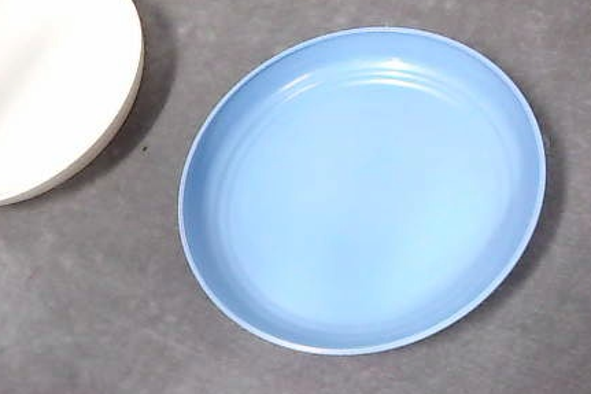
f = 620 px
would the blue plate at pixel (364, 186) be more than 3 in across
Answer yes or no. Yes.
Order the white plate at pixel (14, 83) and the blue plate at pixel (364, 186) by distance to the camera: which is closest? blue plate
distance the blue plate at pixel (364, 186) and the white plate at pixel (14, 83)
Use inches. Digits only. 10.9
